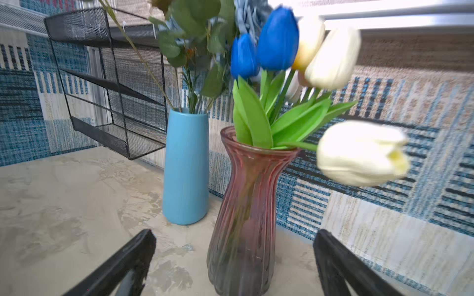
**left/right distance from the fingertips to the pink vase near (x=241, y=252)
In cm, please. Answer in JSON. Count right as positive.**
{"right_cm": 1.1}

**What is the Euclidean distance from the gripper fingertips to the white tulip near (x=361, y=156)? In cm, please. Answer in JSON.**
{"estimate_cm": 8.1}

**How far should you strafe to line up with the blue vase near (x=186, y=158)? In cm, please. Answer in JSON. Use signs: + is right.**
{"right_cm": -8.3}

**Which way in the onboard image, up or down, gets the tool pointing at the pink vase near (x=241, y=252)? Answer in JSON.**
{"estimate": "down"}

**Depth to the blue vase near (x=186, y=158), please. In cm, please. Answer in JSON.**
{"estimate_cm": 30.2}

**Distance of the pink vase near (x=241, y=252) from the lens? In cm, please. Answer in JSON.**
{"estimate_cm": 22.0}

